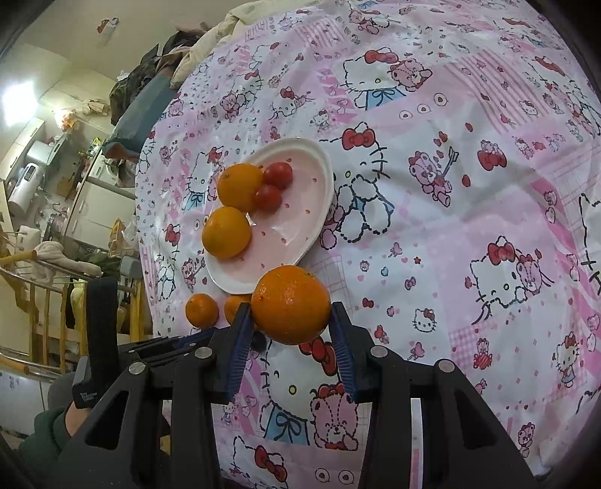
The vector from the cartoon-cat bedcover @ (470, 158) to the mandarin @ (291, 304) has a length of 0.185 m.
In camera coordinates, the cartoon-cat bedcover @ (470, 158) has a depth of 0.140 m.
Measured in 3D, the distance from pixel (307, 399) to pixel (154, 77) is 1.004 m.
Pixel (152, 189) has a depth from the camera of 0.466 m.
